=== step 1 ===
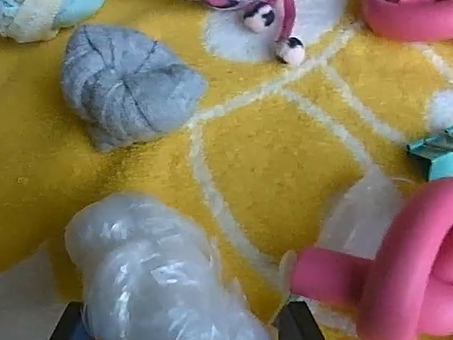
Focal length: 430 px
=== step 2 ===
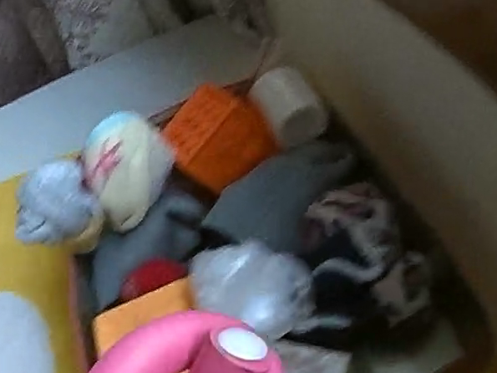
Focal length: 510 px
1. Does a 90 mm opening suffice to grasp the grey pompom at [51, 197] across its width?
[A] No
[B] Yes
B
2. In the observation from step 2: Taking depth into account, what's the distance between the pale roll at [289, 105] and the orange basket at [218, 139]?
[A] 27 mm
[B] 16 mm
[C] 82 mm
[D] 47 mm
D
